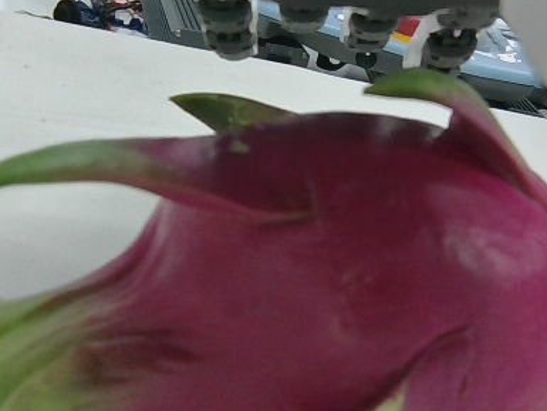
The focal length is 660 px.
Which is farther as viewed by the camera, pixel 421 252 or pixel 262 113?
pixel 262 113

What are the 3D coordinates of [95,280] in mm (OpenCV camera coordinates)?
(-40, 17, 151)

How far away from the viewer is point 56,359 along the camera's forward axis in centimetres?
13.3

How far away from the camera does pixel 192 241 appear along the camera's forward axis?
0.448 feet

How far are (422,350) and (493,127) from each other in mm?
52

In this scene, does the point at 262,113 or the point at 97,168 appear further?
the point at 262,113

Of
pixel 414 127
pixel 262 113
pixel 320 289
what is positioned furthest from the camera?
pixel 262 113

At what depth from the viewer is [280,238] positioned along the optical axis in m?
0.130

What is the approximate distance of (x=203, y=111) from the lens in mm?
208

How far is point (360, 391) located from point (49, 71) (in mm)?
287

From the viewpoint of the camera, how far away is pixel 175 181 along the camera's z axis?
5.15 inches

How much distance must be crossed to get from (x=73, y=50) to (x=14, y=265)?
0.631ft

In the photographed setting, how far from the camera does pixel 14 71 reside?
0.345m

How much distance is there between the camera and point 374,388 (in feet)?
0.410

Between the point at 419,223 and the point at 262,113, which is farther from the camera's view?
the point at 262,113

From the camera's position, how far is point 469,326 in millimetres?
129

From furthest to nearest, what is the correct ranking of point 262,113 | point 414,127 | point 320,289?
point 262,113
point 414,127
point 320,289

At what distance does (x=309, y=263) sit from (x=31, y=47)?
300 mm

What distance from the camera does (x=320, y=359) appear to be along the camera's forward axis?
4.99 inches

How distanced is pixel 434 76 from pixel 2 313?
4.20 inches

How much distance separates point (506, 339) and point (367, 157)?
1.83 inches

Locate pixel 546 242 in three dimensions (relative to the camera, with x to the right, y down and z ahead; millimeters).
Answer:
(60, 8, 142)

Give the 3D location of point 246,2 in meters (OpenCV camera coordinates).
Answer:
(-0.005, -0.041, 0.130)
